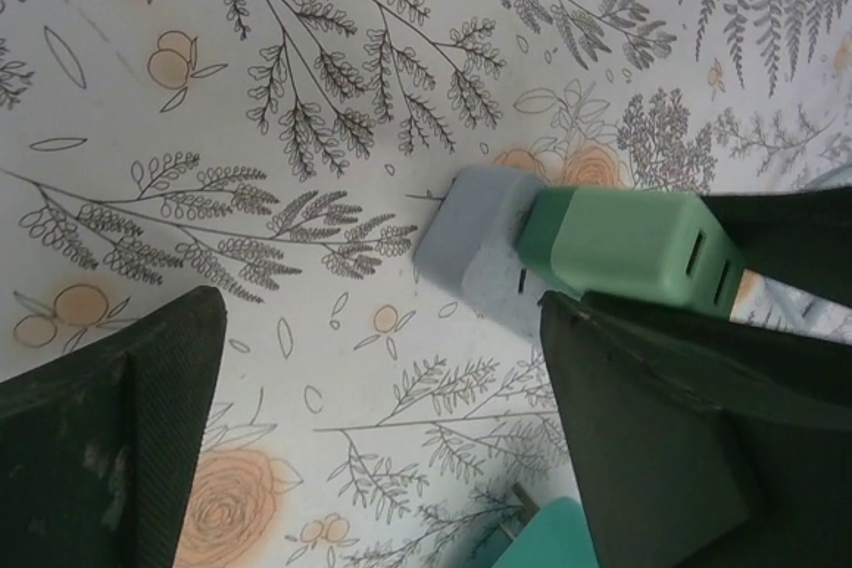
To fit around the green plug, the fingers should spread 27 millimetres.
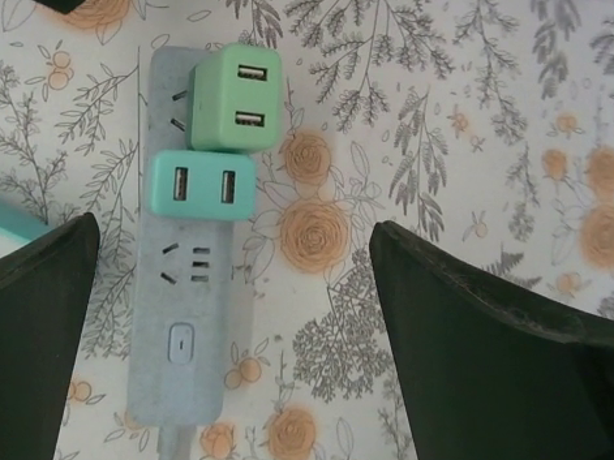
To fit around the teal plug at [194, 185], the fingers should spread 24 millimetres.
